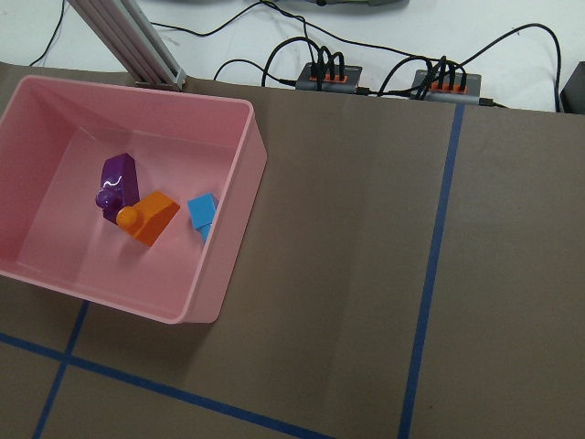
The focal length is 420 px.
1. Tell me the distance between the camera and the orange block @ (144, 219).
496 mm
2. Hey, how wide's the orange block @ (144, 219)?
45 mm
3. What's the real length of the orange block @ (144, 219), longest dimension?
64 mm
4. distance from camera to the purple block @ (119, 192)?
517 mm
